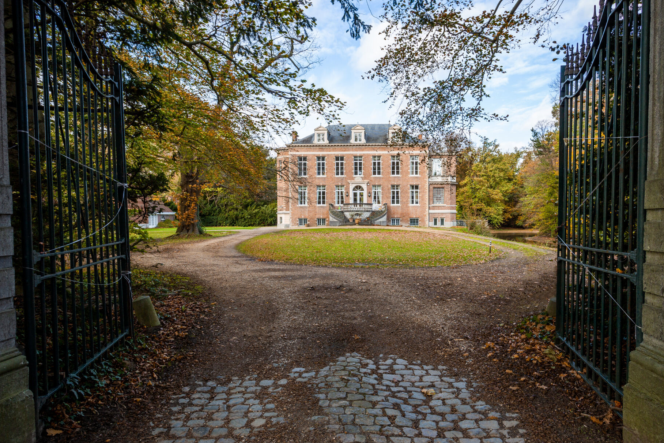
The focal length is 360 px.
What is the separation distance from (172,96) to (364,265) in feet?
22.2

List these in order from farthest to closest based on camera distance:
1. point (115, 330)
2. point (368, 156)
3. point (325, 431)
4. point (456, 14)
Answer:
point (368, 156)
point (456, 14)
point (115, 330)
point (325, 431)

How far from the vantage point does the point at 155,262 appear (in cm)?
1072

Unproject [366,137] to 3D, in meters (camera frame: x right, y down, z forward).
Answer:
(3.41, -8.30, 35.06)

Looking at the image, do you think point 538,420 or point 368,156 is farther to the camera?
point 368,156

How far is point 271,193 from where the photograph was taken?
117ft

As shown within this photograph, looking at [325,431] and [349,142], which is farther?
[349,142]

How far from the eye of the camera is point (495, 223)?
35.7 metres

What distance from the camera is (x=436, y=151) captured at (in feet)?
28.1

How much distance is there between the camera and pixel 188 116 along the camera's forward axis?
907cm

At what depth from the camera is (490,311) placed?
5662mm

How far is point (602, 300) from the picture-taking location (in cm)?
278

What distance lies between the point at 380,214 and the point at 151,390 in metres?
30.5

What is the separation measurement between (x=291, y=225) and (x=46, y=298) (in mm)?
29913

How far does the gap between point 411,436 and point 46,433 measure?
8.43 feet

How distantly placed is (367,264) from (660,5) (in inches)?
356

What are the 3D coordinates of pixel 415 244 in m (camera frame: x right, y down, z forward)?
(3.82, 1.02, 16.22)

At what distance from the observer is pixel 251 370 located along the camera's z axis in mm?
3734

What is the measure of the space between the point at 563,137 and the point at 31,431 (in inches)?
203

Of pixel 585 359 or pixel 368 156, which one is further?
pixel 368 156

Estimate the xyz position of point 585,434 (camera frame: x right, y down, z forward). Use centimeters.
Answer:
(182, 152, 255)

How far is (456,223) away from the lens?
116ft

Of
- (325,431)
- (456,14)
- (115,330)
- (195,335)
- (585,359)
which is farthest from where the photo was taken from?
(456,14)
